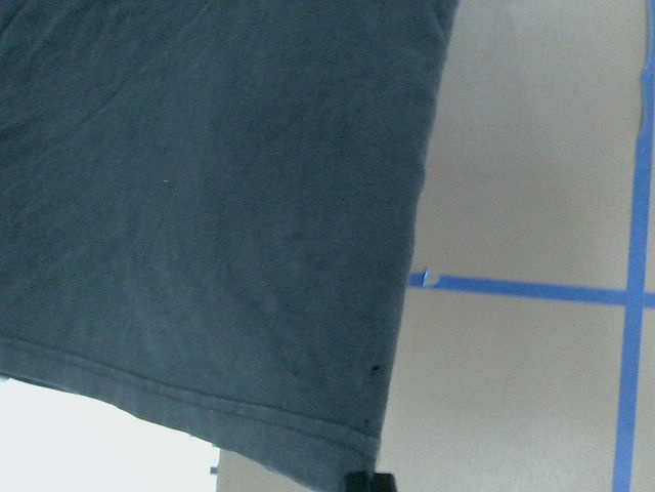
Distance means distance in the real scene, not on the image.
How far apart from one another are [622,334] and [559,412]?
6.2 centimetres

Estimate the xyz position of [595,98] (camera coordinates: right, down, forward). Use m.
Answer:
(0.172, -0.094, 0.304)

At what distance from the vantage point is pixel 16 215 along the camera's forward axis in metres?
0.30

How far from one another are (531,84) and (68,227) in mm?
310

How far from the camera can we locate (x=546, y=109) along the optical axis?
0.31 metres

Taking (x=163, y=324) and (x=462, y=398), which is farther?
(x=462, y=398)

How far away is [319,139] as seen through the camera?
0.917 feet

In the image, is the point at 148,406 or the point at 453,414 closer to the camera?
the point at 148,406

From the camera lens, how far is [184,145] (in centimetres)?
29.1

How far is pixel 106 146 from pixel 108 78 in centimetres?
4.8

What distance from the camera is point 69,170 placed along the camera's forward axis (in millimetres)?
299

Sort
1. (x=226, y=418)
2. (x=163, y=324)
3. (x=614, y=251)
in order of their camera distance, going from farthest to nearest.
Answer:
(x=614, y=251) > (x=163, y=324) > (x=226, y=418)

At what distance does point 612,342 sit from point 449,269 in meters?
0.11

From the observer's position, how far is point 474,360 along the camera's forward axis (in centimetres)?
30.8

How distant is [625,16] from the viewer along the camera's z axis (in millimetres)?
304

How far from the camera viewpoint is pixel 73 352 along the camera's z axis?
0.903 feet

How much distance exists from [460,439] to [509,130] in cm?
20.4

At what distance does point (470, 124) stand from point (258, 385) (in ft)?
0.70

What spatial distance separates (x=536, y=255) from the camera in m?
0.30

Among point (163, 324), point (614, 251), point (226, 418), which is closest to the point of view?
point (226, 418)

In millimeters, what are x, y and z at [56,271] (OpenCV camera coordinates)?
(-165, 16, 287)

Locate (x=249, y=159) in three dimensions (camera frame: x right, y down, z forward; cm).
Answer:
(-4.7, -5.1, 28.2)
